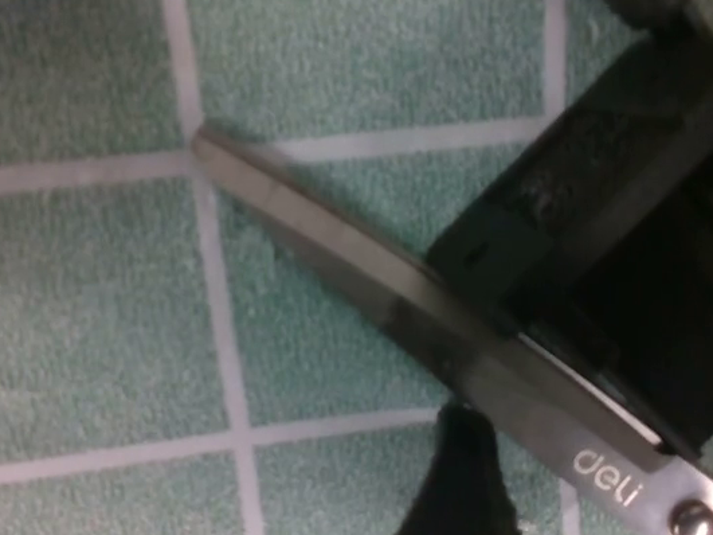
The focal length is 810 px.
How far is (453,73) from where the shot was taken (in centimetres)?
10.8

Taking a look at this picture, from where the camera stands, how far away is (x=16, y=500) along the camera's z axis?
0.116 metres

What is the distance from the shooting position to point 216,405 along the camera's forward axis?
0.379ft

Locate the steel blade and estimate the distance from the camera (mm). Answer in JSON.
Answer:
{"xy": [357, 270], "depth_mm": 108}

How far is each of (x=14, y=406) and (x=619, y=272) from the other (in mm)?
85

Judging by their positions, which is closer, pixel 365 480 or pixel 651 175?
pixel 651 175

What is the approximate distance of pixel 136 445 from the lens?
116 mm

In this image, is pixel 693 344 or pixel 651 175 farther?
pixel 693 344

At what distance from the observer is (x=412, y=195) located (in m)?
0.111

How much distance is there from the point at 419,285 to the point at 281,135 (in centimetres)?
2.7

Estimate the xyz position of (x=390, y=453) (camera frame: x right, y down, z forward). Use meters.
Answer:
(0.005, 0.028, 0.120)

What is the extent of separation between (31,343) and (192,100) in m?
0.039

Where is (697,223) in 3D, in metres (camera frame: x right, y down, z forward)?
(0.046, -0.006, 0.111)

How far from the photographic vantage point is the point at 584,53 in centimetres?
10.9

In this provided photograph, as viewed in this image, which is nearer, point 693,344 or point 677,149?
point 677,149

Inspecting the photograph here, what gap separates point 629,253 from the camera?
110mm

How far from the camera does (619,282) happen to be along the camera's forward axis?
0.111 meters

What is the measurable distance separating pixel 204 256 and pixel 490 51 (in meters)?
0.047
